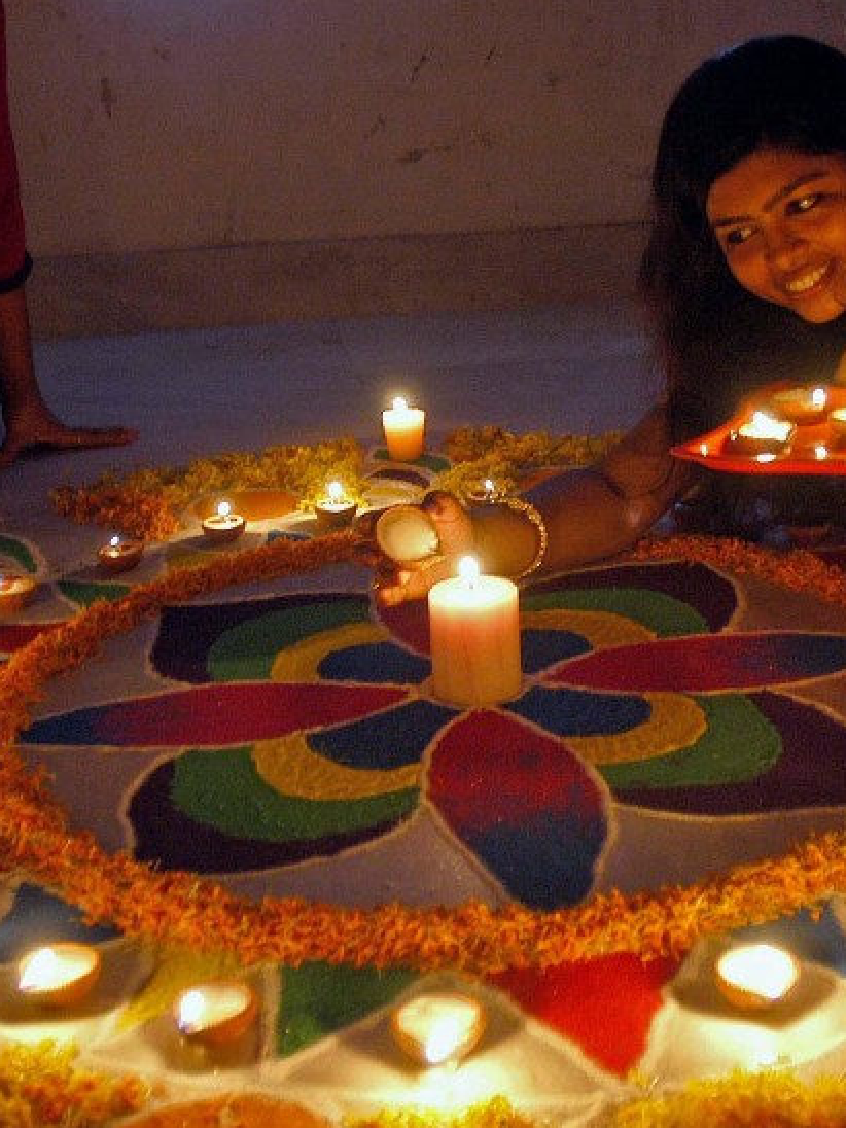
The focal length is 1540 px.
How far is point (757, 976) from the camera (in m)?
1.417
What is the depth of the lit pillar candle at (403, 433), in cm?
329.7
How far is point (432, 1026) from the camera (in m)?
1.359
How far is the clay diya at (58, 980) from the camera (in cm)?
145.3
